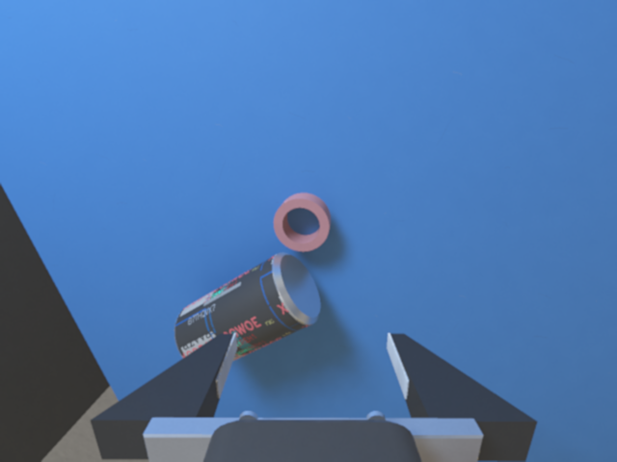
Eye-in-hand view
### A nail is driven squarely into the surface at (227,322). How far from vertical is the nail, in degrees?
23

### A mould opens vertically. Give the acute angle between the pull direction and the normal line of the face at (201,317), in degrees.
50

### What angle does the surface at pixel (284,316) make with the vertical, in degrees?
84

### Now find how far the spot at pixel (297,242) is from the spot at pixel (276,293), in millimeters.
51

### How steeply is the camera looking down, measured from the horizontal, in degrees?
67

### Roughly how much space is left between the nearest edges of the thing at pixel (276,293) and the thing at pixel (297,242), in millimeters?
6

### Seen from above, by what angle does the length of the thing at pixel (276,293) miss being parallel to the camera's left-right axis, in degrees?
34

